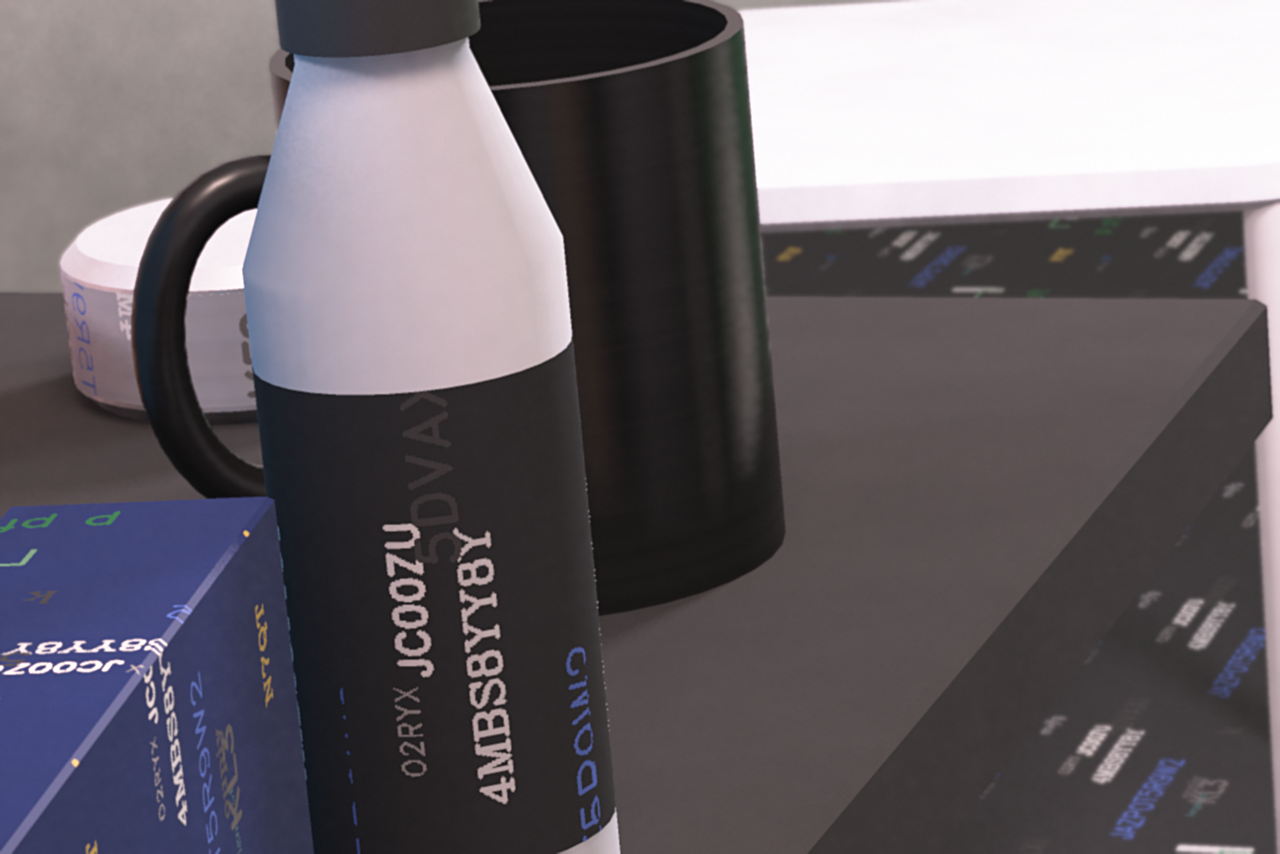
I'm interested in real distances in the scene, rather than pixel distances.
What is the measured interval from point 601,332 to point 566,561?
156 mm

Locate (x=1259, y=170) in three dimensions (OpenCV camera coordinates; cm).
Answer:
(29.6, -12.2, 230.8)

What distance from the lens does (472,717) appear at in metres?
0.72

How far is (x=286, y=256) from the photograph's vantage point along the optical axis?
28.03 inches

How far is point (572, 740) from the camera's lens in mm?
734

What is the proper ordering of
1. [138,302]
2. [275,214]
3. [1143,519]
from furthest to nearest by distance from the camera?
[1143,519], [138,302], [275,214]

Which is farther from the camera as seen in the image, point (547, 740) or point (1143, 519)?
point (1143, 519)

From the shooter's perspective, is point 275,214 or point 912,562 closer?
point 275,214

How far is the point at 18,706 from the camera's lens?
60.8 centimetres

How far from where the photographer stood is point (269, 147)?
4069 mm

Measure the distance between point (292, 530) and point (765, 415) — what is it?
205mm

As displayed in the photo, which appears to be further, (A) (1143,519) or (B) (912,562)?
(A) (1143,519)

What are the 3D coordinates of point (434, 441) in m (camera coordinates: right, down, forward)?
(-0.030, 0.002, 0.711)

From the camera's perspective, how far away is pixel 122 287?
40.94 inches

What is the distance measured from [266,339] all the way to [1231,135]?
5.458 ft

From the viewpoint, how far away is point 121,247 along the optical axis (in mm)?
1059

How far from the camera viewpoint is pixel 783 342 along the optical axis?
1.07m

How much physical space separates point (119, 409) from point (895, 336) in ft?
0.56

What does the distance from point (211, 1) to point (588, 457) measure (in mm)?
3166

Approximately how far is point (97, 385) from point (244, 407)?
38 mm

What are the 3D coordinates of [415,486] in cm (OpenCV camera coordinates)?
(-3.3, 0.9, 71.3)

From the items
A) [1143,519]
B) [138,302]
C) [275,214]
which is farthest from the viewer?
[1143,519]

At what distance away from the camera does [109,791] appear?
1.969 feet
